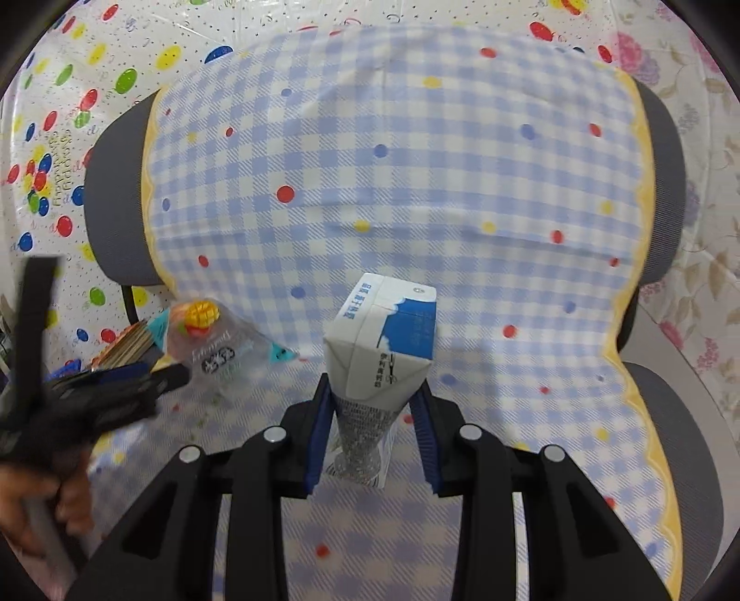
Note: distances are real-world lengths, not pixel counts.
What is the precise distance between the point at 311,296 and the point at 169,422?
0.656 ft

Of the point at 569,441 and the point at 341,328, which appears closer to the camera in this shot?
the point at 341,328

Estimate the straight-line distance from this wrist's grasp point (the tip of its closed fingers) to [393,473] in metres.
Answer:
0.09

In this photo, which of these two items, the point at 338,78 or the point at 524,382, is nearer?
the point at 338,78

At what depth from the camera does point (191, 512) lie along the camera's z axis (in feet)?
0.15

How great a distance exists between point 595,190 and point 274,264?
12.63 inches

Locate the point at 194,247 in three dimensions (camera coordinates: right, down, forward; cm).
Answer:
(-19.1, -7.1, 26.2)

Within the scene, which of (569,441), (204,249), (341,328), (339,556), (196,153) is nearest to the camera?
(341,328)

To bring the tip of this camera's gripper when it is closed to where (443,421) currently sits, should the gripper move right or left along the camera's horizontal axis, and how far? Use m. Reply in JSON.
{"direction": "right", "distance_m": 0.023}

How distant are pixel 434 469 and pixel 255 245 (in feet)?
0.80

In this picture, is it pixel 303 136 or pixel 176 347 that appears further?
pixel 176 347

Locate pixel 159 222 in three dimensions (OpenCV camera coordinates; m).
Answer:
(-0.243, -0.104, 0.253)

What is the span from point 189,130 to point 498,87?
30.5 centimetres

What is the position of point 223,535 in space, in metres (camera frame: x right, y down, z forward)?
(-0.098, 0.149, 0.127)

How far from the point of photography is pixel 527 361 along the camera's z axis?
265 millimetres

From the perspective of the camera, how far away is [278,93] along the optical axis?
0.19 m

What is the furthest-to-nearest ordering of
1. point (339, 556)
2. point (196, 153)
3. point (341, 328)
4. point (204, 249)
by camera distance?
1. point (204, 249)
2. point (196, 153)
3. point (339, 556)
4. point (341, 328)

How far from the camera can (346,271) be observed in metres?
0.26

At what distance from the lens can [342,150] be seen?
8.21 inches

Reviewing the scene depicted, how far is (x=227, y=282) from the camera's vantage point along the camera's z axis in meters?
0.28

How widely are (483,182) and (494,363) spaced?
175 mm

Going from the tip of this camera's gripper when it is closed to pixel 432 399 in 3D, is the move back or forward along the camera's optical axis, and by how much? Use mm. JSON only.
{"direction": "back", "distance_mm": 34}

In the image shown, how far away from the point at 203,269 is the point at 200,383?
0.13m

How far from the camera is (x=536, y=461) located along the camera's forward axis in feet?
0.21

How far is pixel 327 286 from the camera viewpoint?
0.27 m

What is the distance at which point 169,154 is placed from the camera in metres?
0.22

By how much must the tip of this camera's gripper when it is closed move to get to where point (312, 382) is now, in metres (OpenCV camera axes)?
(-0.056, 0.031, 0.137)
